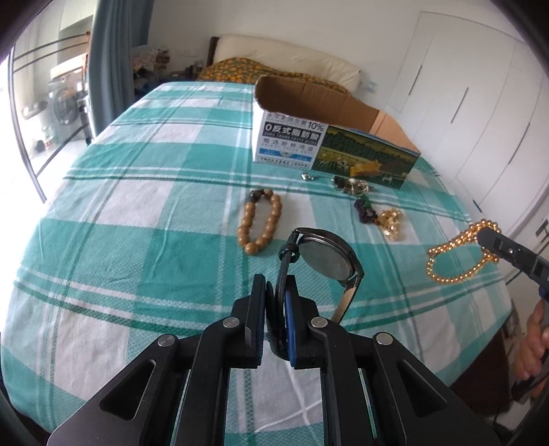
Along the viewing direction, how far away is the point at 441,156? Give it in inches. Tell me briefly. Relative to the camera, the point at 441,156 sits at a depth of 63.1 in.
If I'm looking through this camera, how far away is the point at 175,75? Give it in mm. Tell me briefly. The depth of the point at 175,75 is 1732 mm.
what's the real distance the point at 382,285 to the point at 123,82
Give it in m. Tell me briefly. From the point at 382,285 to the point at 123,82 it is 2.018 m.
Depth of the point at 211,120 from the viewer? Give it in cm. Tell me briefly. The range from the camera to the point at 211,120 is 36.6 cm.
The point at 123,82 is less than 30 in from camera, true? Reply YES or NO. NO
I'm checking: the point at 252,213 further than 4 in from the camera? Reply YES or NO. YES
